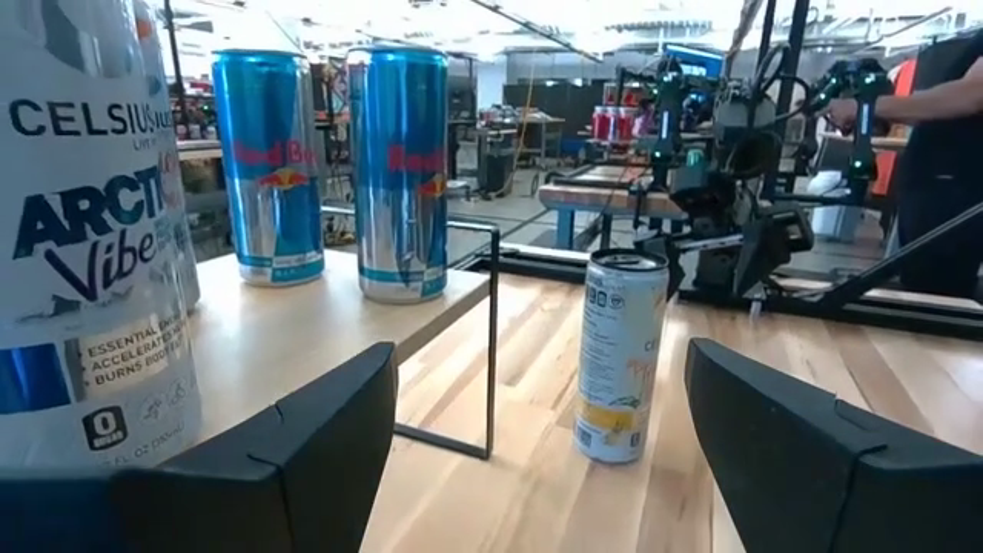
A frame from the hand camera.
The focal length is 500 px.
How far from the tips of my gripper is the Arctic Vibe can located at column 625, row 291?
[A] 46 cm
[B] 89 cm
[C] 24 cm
C
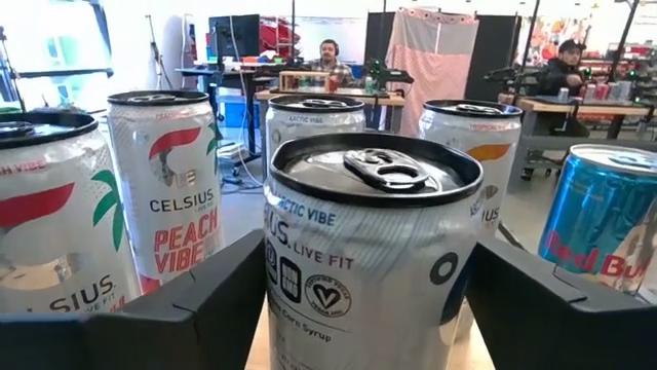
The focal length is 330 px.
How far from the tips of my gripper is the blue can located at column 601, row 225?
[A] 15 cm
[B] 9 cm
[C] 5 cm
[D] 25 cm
A
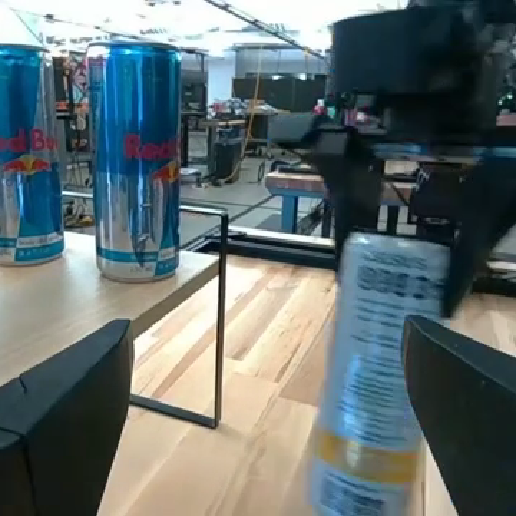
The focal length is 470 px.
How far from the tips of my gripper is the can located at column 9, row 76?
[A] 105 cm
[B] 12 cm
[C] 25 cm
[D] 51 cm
C
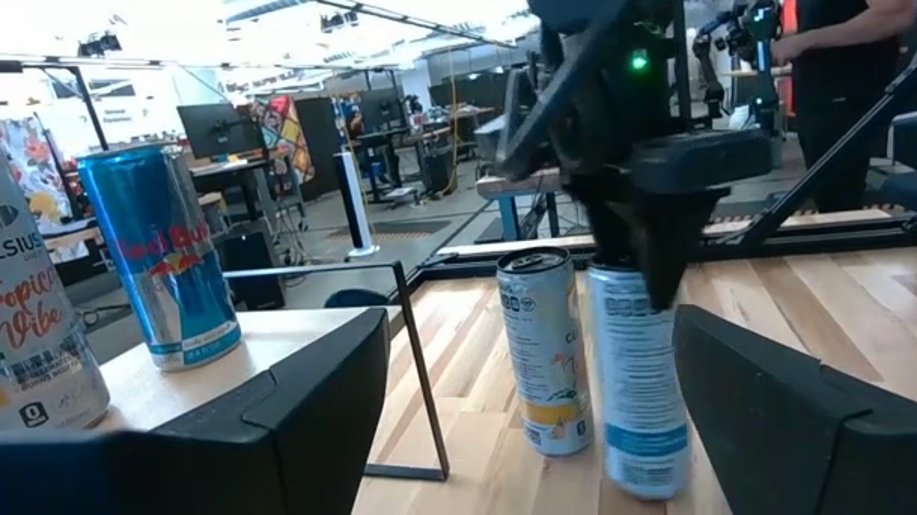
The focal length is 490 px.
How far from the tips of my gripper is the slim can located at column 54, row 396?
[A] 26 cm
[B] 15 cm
A
